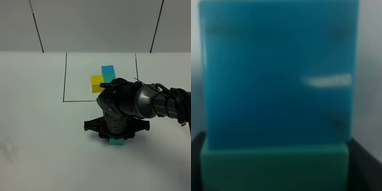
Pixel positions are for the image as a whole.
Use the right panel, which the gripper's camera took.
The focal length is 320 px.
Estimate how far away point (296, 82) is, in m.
0.09
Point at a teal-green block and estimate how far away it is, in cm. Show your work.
Position in the image: (274, 167)
Edge pixels: (201, 165), (348, 165)
Size in the image = 348 − 201 = 147 px
Real size ≈ 4.2 cm
Depth = focal length × real size ÷ size in the image = 320 × 4.2 ÷ 147 = 9.1 cm
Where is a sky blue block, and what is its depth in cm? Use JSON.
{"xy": [276, 72], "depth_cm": 8.6}
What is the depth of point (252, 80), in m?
0.09
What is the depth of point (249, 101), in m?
0.09
